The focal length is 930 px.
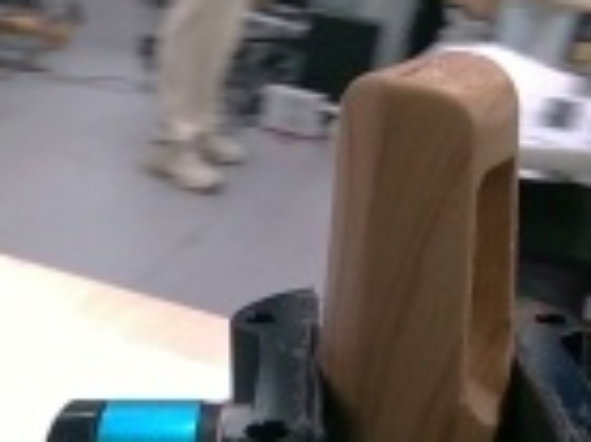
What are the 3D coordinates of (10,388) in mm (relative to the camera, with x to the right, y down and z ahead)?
(-162, 96, 520)

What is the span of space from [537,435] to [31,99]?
10.849 feet

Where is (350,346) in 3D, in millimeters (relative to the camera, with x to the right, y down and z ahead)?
(5, 12, 88)

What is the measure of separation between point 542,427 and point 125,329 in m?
0.547

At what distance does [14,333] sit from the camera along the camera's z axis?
0.577 m

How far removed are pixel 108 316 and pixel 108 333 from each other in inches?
1.03

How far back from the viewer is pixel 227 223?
2.524m

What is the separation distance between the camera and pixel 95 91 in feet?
11.332

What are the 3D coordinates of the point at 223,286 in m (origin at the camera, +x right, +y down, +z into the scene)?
(-0.168, 0.158, 2.172)

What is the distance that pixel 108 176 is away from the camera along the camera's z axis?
269.2 cm

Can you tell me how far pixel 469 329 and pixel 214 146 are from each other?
9.160ft

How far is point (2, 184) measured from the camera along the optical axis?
2481 millimetres

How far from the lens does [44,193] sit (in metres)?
2.492

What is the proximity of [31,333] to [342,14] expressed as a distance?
3104mm

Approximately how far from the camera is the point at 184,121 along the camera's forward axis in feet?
8.976

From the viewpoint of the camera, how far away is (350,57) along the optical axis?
140.00 inches

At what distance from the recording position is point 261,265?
2.311m
